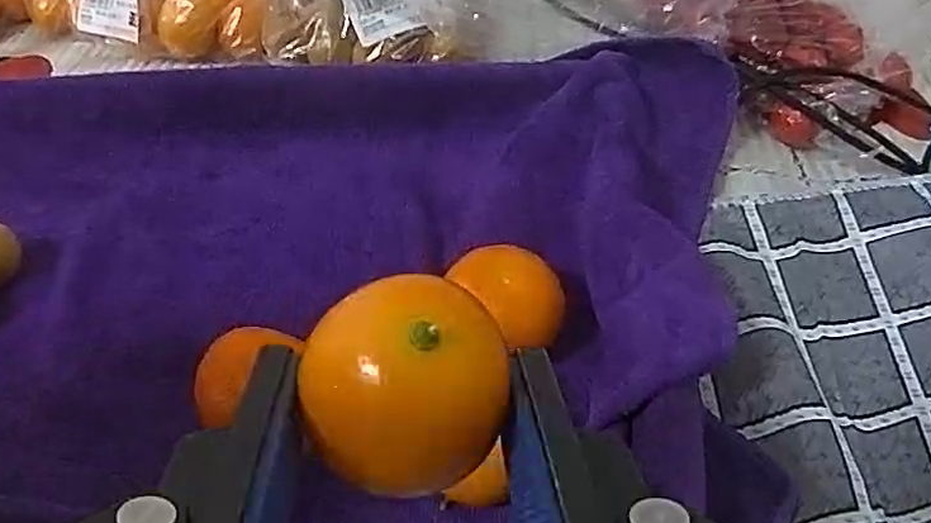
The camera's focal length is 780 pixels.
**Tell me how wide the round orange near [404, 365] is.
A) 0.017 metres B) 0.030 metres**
B

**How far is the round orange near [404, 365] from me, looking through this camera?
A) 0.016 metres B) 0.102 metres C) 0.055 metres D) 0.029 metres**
B

